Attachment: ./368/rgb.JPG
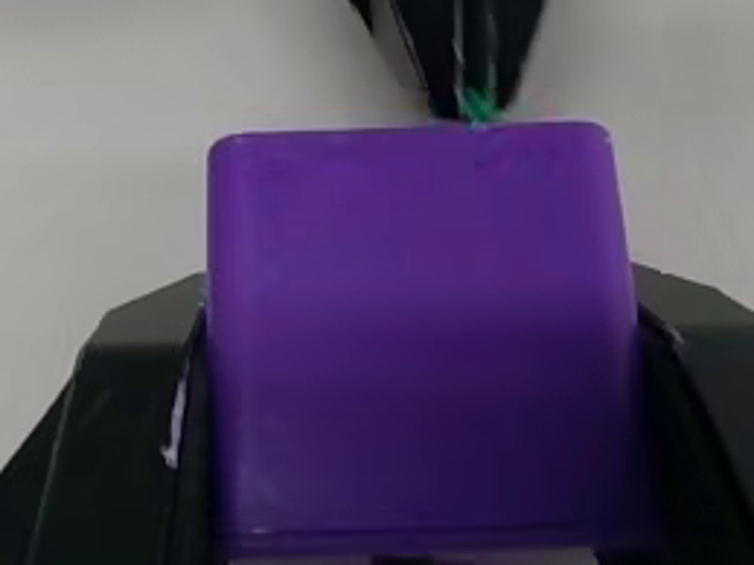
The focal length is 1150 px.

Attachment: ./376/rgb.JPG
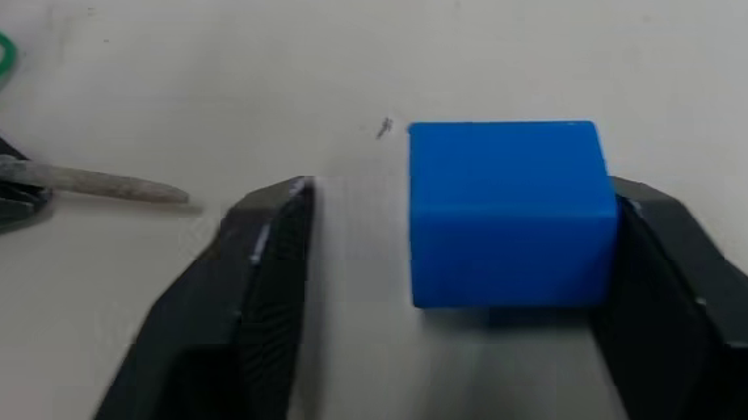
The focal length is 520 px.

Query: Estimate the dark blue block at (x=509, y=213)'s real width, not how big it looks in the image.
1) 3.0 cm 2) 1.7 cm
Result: 1)
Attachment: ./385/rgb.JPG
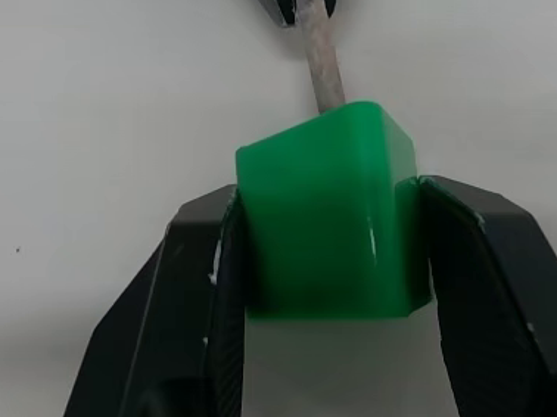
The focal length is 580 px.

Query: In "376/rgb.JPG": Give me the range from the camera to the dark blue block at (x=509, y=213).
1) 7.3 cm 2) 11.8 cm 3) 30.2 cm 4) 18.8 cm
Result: 1)
